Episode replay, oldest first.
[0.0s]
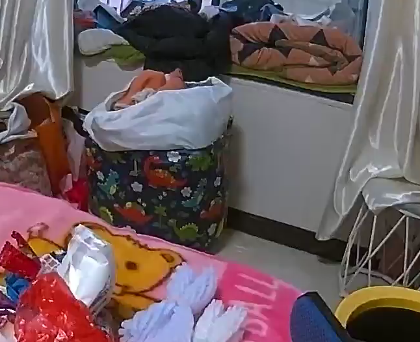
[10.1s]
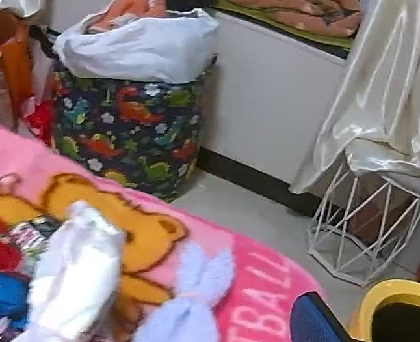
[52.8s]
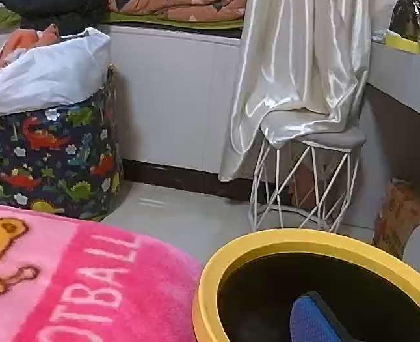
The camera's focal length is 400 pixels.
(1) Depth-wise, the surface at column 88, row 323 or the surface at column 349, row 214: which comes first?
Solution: the surface at column 88, row 323
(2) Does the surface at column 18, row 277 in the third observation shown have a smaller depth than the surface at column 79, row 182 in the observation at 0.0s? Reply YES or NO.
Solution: YES
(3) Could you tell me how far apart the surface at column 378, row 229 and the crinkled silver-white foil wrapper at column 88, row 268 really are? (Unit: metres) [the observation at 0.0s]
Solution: about 1.27 meters
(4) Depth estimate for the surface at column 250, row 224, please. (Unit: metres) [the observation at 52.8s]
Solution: about 1.51 meters
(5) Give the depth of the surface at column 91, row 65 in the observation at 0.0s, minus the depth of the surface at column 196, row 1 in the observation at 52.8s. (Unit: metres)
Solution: 0.41 meters
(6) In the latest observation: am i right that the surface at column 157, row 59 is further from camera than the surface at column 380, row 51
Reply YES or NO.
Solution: YES
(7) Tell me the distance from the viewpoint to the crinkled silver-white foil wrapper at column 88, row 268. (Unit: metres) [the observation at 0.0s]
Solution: about 0.31 meters
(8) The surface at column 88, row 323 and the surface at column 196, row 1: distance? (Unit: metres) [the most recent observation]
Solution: about 1.33 meters
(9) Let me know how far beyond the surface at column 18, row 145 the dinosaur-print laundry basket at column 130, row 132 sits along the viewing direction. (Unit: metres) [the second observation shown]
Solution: about 0.76 meters
